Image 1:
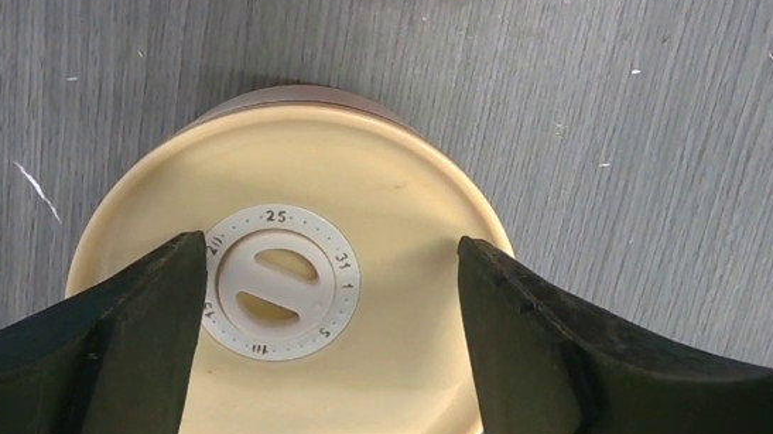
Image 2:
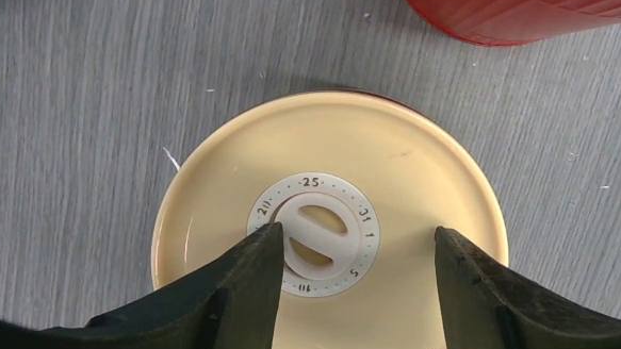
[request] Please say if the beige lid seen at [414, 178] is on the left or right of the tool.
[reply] right
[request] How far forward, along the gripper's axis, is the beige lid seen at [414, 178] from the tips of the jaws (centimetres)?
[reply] 1.3
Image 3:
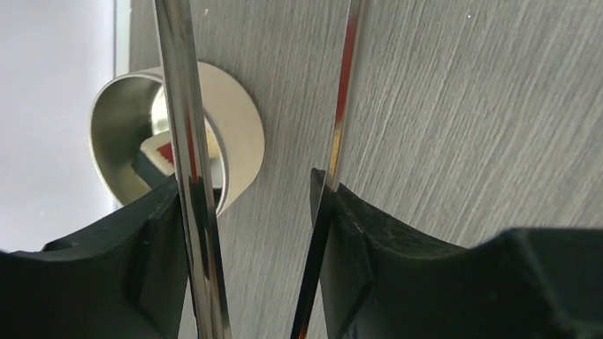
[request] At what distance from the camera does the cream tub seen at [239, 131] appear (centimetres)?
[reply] 24.9
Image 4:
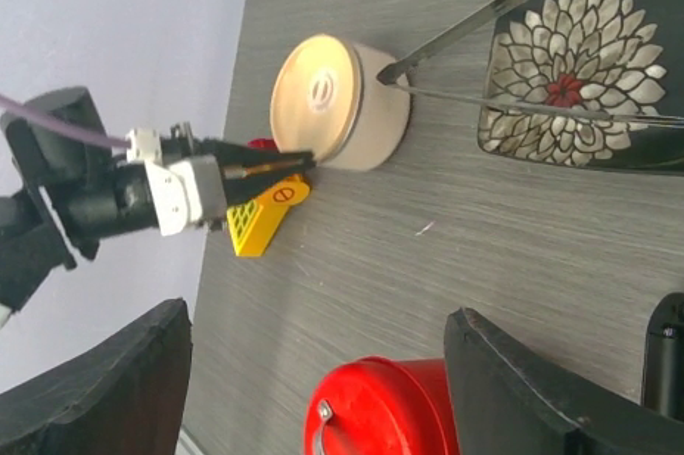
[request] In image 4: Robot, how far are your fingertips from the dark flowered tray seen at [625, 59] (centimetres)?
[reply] 34.7
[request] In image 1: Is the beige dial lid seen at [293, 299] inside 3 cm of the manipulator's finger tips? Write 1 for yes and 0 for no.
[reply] 1
